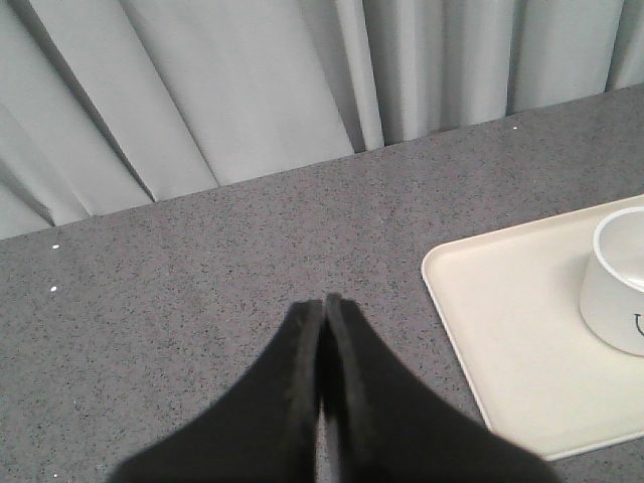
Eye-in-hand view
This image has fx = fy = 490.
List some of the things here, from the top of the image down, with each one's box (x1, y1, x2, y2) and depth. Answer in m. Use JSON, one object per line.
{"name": "white curtain", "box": [0, 0, 644, 237], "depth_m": 0.549}
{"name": "beige tray", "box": [422, 195, 644, 460], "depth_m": 0.462}
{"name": "white mug", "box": [580, 206, 644, 355], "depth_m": 0.372}

